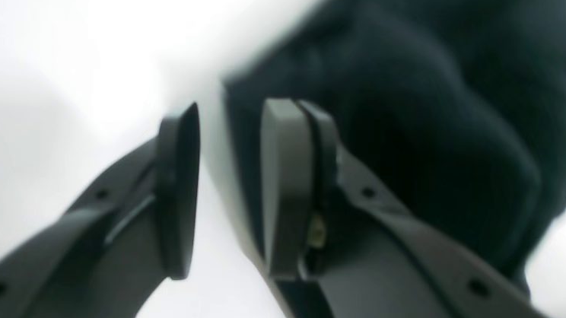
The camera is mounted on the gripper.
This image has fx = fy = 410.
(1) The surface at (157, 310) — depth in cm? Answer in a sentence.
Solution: The depth at the surface at (157, 310) is 17.0 centimeters.
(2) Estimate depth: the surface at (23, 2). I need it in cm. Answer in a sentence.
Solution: The surface at (23, 2) is at a depth of 17.5 centimeters.
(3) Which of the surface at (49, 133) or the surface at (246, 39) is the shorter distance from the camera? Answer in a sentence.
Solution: The nearer to the camera, of the surface at (49, 133) and the surface at (246, 39), is the surface at (49, 133).
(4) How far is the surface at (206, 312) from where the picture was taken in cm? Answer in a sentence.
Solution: The distance from the camera to the surface at (206, 312) comes out to 18.0 centimeters.
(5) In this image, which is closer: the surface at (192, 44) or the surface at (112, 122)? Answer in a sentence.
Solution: Weighing the surface at (192, 44) against the surface at (112, 122) for camera distance, the nearer is the surface at (112, 122).
